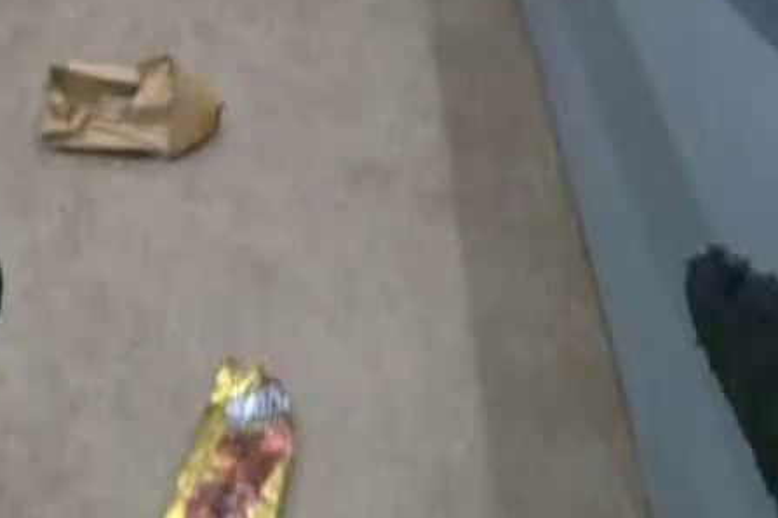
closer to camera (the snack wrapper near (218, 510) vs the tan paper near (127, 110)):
snack wrapper
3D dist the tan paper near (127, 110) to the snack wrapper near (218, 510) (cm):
38
